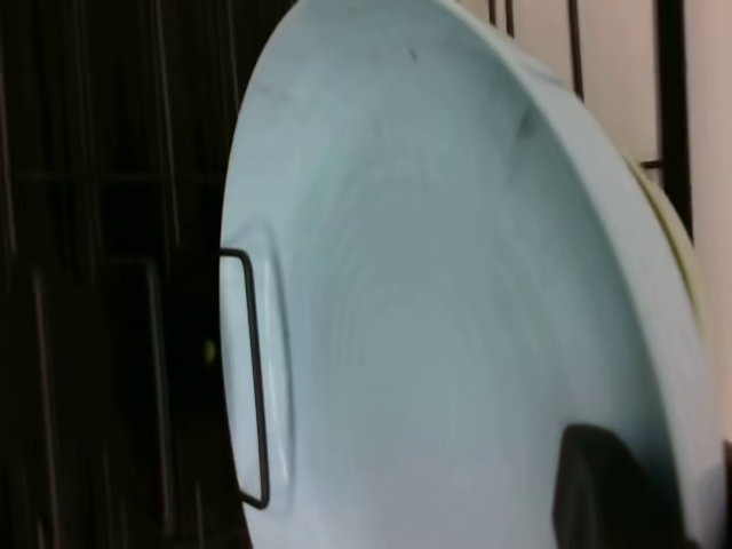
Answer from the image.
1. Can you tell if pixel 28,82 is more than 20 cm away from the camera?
Yes.
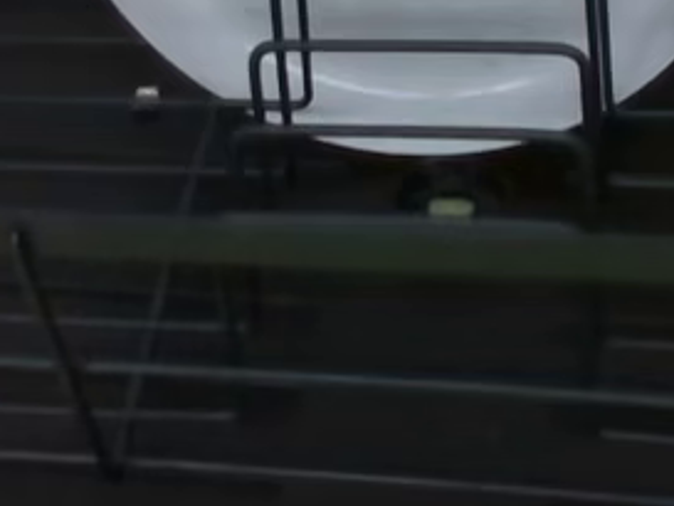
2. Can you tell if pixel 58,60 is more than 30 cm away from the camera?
Yes.
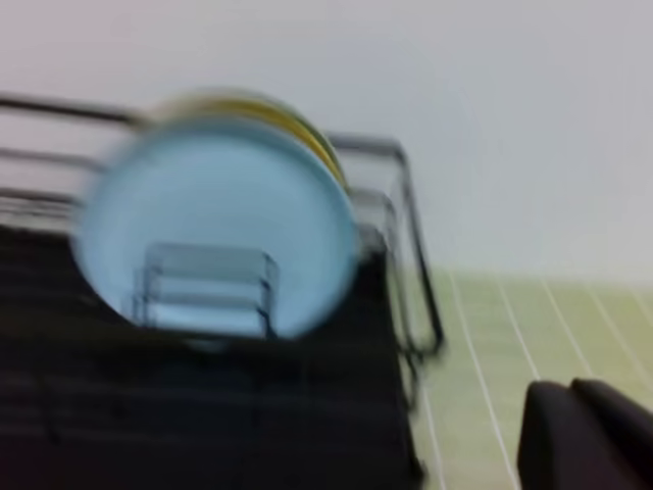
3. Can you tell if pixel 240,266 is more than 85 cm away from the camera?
No.
